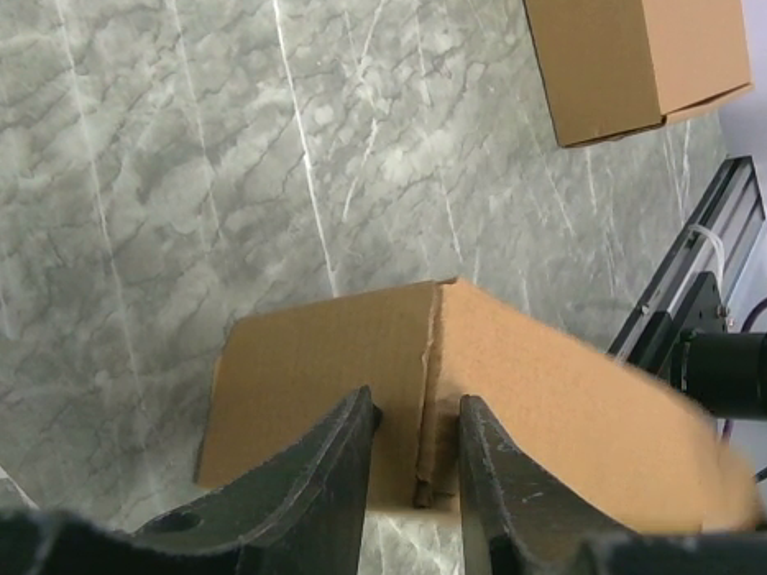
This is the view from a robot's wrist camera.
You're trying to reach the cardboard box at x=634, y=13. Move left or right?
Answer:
right
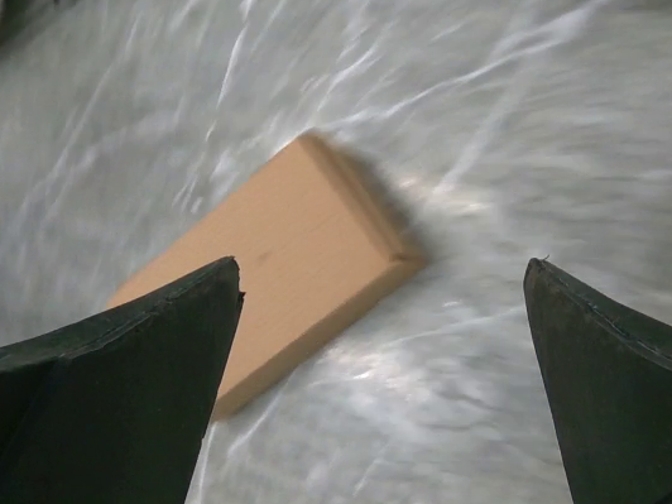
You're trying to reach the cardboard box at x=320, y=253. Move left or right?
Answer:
left
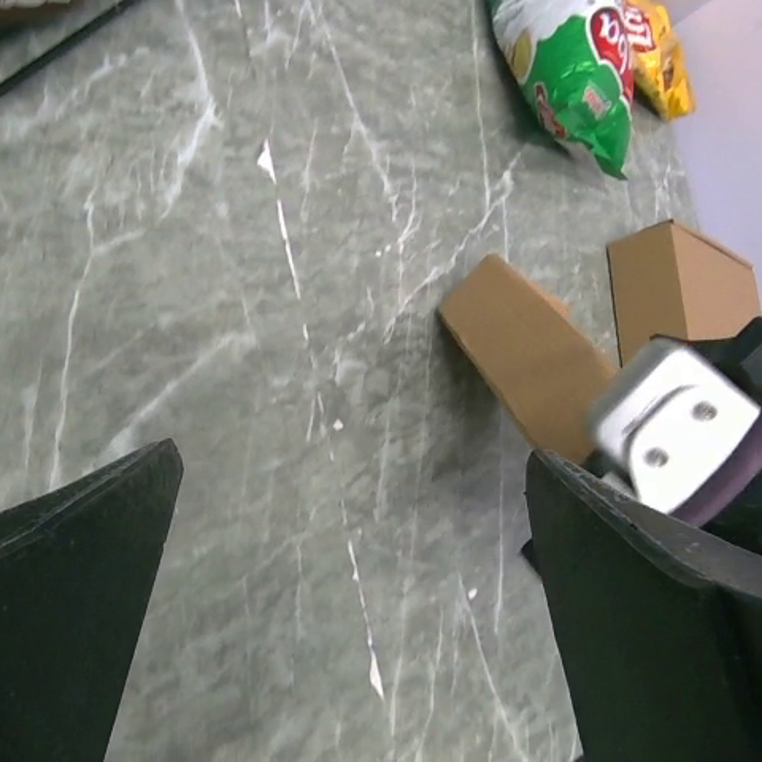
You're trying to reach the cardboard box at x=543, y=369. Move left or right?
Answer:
right
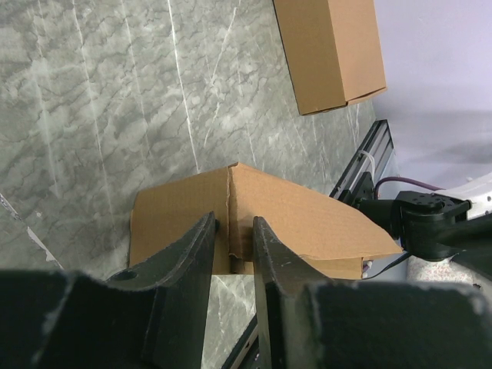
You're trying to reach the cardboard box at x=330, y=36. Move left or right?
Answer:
right
